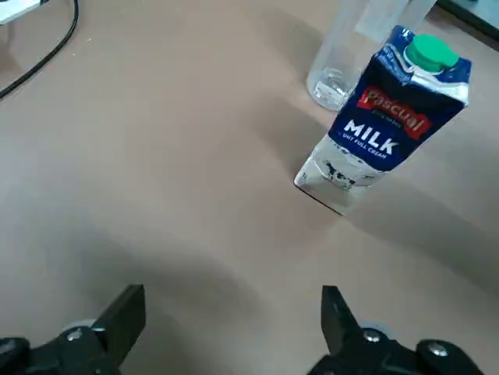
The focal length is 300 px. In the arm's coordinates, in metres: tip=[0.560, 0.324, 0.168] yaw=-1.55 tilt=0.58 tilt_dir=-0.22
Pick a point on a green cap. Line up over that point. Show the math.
Green cap: pixel (429, 52)
Going straight down, the gripper lands at: (219, 311)
Gap right in the image ≈ 0.137 m
Gap up in the image ≈ 0.168 m
Image right, in the arm's axes = (cos(yaw), sin(yaw)) = (cos(-1.55), sin(-1.55)) = (0.021, -1.000)
Image up, in the arm's axes = (-sin(yaw), cos(yaw)) = (1.000, 0.021)
Move = gap right * image right + gap up * image up = 0.137 * (0.021, -1.000) + 0.168 * (1.000, 0.021) = (0.171, -0.133) m
Target = tip + move = (0.560, 0.324) + (0.171, -0.133) = (0.731, 0.191) m
Length of the move = sqrt(0.171^2 + (-0.133)^2) = 0.217 m
Already lined up (within 0.02 m)? 0.217 >= 0.02, so no
